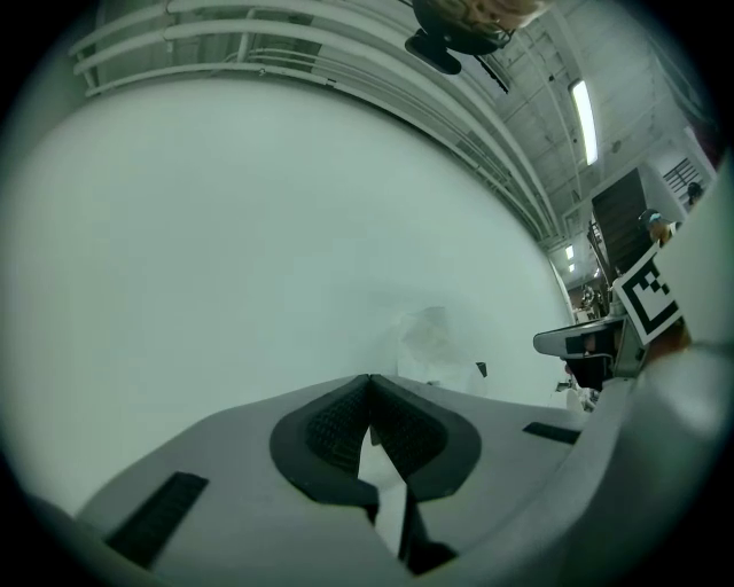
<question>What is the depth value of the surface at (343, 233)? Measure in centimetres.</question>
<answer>31.9 cm</answer>
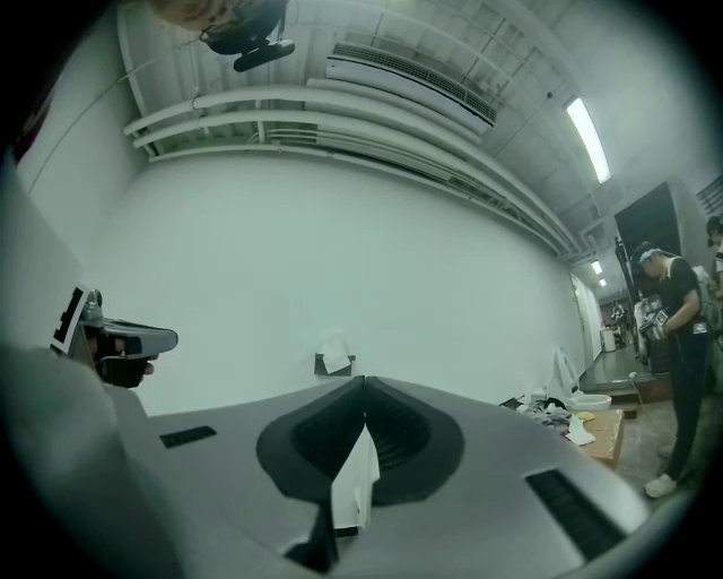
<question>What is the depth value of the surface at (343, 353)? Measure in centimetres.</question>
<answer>72.7 cm</answer>
